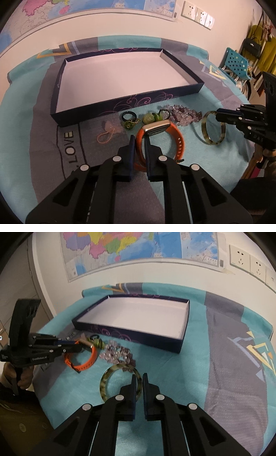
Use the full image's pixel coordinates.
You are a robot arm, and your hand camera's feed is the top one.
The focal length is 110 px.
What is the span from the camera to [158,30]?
342mm

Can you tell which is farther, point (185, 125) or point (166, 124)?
point (185, 125)

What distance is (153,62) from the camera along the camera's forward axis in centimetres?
28.1

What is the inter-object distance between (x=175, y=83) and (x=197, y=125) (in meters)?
0.111

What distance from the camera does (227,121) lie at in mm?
135

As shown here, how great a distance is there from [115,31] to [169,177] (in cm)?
41.8

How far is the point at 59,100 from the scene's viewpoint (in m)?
0.142

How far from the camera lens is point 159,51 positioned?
0.301 m

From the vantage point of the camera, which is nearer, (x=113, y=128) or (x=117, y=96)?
(x=113, y=128)

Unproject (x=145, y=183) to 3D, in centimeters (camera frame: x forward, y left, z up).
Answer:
(10.4, -0.7, -8.5)

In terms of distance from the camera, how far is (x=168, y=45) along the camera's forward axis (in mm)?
391

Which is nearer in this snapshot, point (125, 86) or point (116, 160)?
point (116, 160)

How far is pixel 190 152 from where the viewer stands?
0.135 meters

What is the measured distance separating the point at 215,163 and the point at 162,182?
100 mm

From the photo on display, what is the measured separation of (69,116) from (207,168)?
21.6 cm

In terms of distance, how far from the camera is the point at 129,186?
10.0 cm

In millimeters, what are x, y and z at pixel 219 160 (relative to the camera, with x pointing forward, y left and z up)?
(128, -137, -84)
